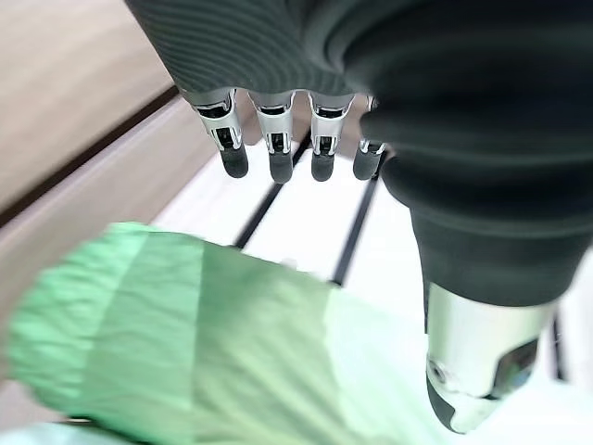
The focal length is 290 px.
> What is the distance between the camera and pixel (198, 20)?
0.064 m
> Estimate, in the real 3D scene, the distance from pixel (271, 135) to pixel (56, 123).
0.092 m
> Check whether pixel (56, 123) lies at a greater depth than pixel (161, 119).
no
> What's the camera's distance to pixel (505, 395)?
0.067 m
